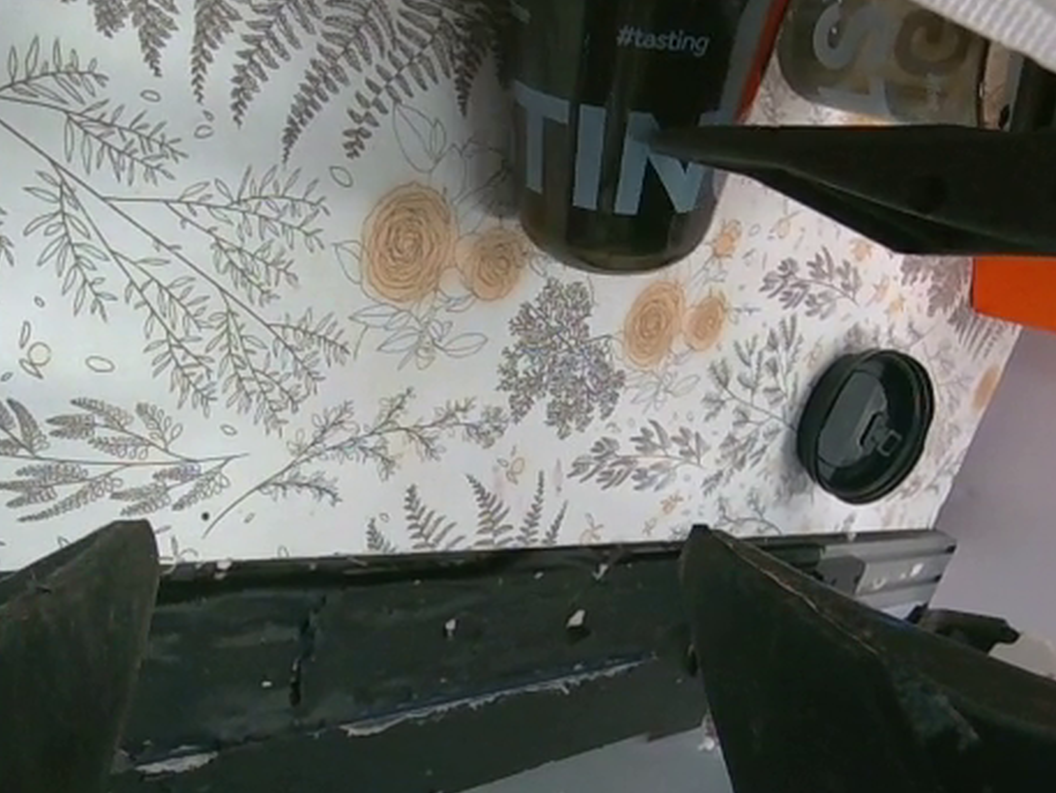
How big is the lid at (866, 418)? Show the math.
Physical size: about 9.0 cm
Edge pixels: (840, 497), (889, 352)
Apparent size = sqrt((889 - 840)^2 + (497 - 352)^2) = 153 px
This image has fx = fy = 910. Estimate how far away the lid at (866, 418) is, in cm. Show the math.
Distance = focal length * physical size / apparent size = 910 * 9.0 / 153 = 53.5 cm
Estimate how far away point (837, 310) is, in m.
0.506
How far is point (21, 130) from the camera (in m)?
0.212
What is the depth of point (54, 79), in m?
0.213
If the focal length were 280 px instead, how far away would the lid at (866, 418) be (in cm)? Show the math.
Distance = focal length * physical size / apparent size = 280 * 9.0 / 153 = 16.5 cm
